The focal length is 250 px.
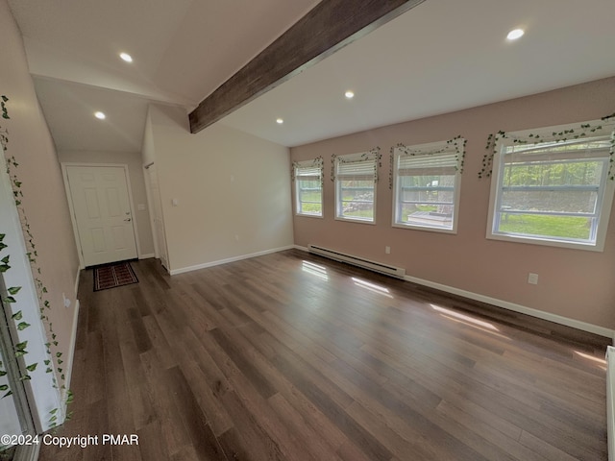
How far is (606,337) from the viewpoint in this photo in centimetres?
243

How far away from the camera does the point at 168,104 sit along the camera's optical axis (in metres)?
4.05

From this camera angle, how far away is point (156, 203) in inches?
186

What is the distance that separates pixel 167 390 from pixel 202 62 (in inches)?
125

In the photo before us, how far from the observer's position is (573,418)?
5.30 ft

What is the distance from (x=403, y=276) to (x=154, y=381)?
132 inches

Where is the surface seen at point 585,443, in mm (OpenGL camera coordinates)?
(1621, -1240, -1459)

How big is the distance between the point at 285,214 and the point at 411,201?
2.96m

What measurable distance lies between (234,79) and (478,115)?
2.89 meters

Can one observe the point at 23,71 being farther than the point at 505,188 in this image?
No

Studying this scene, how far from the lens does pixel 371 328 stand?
262 cm

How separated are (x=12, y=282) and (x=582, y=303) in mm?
4565

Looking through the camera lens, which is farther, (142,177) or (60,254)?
(142,177)

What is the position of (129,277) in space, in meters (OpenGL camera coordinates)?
(-3.14, -0.82, -4.41)

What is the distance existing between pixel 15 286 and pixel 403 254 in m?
4.03

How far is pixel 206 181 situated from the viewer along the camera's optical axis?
4617 millimetres

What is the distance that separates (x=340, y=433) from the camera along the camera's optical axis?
5.03ft

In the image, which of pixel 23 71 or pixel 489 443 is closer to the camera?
pixel 489 443

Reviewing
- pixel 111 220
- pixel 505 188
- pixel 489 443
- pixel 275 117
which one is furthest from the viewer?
pixel 111 220

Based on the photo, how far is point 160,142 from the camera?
4.09m

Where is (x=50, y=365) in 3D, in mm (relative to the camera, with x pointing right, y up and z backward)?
(-1626, -854, -1584)

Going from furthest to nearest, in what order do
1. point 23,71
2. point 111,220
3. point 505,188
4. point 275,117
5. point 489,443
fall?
point 111,220
point 275,117
point 505,188
point 23,71
point 489,443

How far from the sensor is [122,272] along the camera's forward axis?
4.68m
